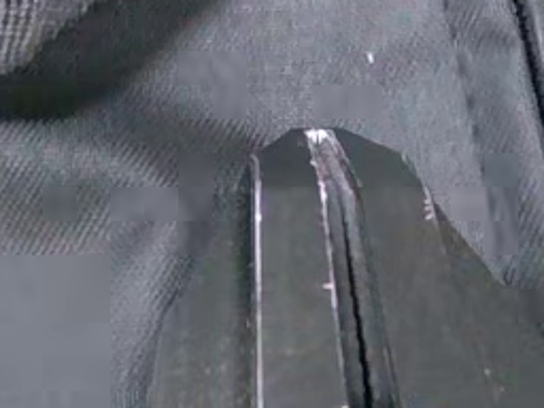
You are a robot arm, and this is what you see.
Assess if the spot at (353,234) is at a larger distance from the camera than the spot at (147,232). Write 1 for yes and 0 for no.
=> 0
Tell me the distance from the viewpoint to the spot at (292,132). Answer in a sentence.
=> Along the camera's viewing axis, the spot at (292,132) is 8.4 cm out.
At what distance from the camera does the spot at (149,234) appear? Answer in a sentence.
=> In this image, the depth of the spot at (149,234) is roughly 9.7 cm.
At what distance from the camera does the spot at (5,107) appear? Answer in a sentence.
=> Along the camera's viewing axis, the spot at (5,107) is 9.8 cm out.
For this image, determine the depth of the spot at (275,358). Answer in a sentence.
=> The z-distance from the camera to the spot at (275,358) is 6.4 cm.
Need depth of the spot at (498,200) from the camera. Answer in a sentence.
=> By my estimate, the spot at (498,200) is 9.8 cm from the camera.
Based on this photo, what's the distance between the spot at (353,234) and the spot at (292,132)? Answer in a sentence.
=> The direct distance between the spot at (353,234) and the spot at (292,132) works out to 1.5 cm.
